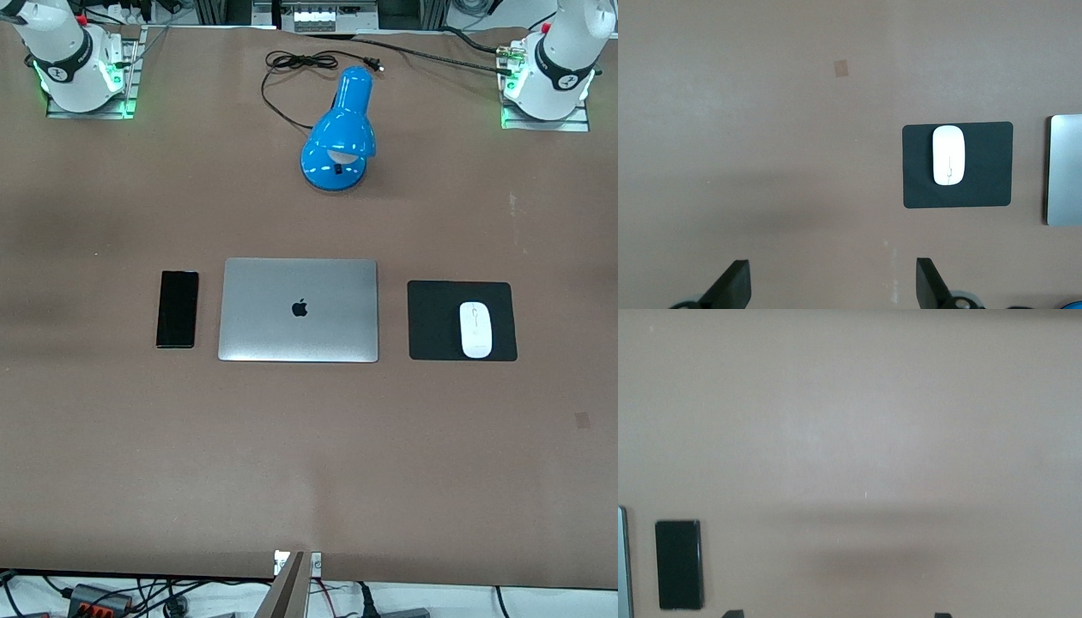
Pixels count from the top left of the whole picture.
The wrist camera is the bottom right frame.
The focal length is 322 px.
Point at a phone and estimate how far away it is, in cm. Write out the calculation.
Pixel: (678, 565)
Opposite edges: (677, 520), (681, 610)
Size in pixels = sqrt((681 - 677)^2 + (610 - 520)^2) = 90 px
Real size: about 15.8 cm
Distance = focal length * real size / size in pixels = 322 * 15.8 / 90 = 56.5 cm
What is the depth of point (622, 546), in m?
0.543
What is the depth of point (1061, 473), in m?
0.560
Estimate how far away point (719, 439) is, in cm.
53.7
